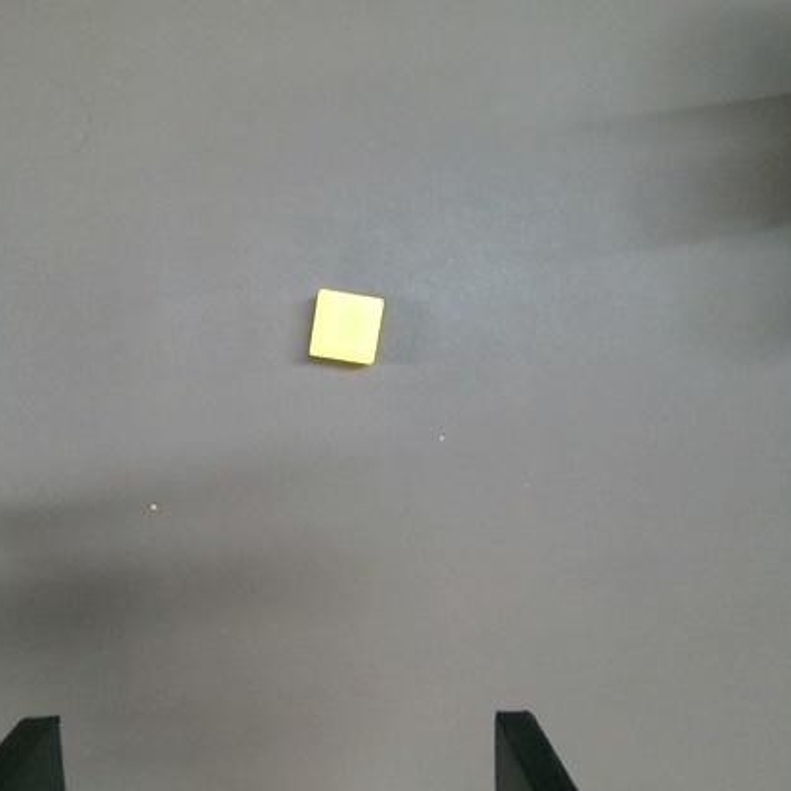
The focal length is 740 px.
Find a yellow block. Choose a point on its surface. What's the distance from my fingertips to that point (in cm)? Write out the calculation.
Where the fingertips would meet: at (279, 727), depth ≈ 16.4 cm
Yellow block: at (347, 318), depth ≈ 54.0 cm
Ahead = object depth - fingertip depth = 54.0 - 16.4 = 37.6 cm
Right of the fingertips ≈ 2.5 cm
Down from the fingertips ≈ -16.3 cm
Total distance = √(ahead² + right² + down²) = √(37.6² + 2.5² + (-16.3)²) = 41.1 cm
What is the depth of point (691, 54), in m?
0.56
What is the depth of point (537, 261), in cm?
58.4
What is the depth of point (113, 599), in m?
0.63
